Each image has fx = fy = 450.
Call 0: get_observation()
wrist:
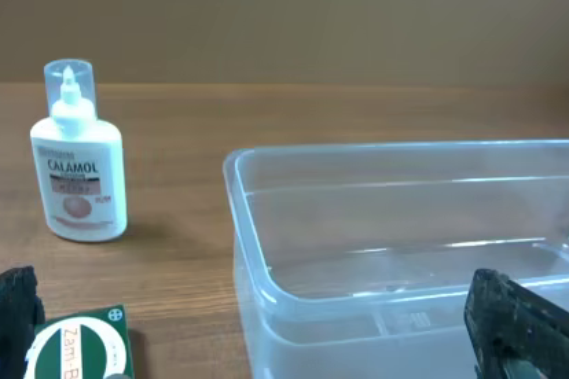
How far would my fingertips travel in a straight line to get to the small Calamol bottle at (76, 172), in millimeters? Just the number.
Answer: 244
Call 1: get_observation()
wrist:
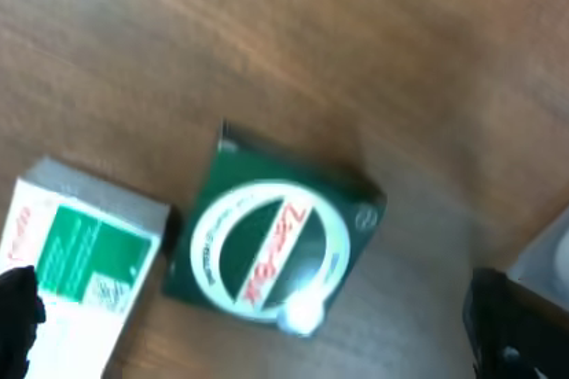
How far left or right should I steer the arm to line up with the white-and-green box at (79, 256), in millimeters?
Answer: 59 to the left
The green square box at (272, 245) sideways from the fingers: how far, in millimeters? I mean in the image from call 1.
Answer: 7 to the right
